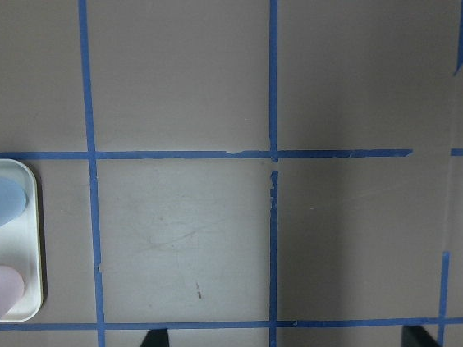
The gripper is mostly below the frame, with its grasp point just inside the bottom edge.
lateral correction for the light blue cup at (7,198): left
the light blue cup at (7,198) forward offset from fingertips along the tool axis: 29.7 cm
